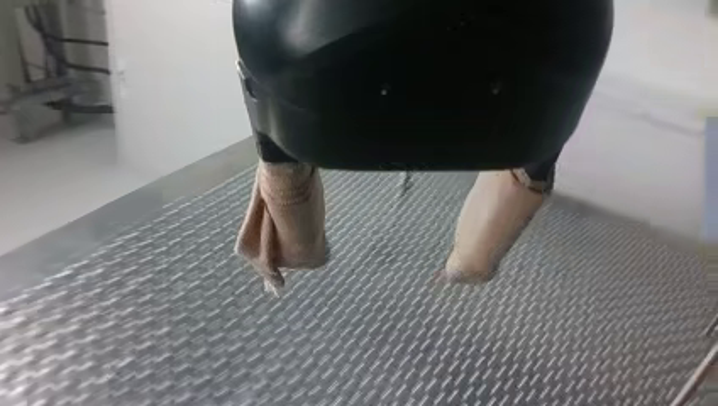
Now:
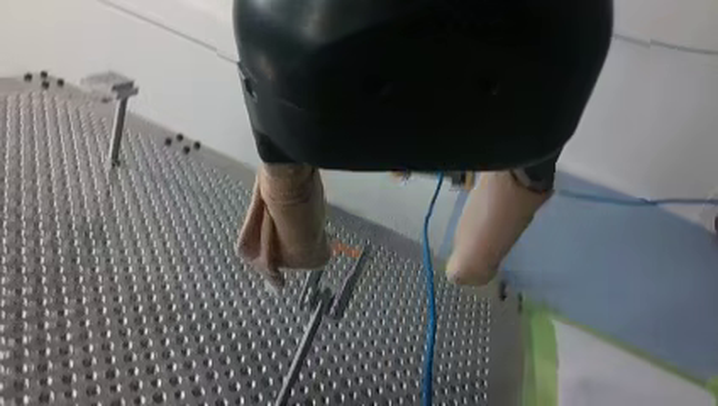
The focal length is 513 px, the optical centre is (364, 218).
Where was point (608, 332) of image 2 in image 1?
out of view
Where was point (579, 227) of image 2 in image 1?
out of view
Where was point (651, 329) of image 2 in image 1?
out of view
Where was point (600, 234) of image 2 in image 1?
out of view
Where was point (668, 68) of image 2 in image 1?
out of view
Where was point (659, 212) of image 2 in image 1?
out of view
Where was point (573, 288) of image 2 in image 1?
out of view
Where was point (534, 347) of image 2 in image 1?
out of view
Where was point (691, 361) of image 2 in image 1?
out of view
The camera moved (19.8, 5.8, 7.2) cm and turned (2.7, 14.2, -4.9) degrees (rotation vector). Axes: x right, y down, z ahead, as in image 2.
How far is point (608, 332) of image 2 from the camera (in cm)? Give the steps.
In image 1: out of view, so can't triangulate
Depth ≈ 72.0 cm
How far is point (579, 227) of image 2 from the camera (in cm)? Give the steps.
In image 1: out of view, so can't triangulate
Depth ≈ 101.7 cm
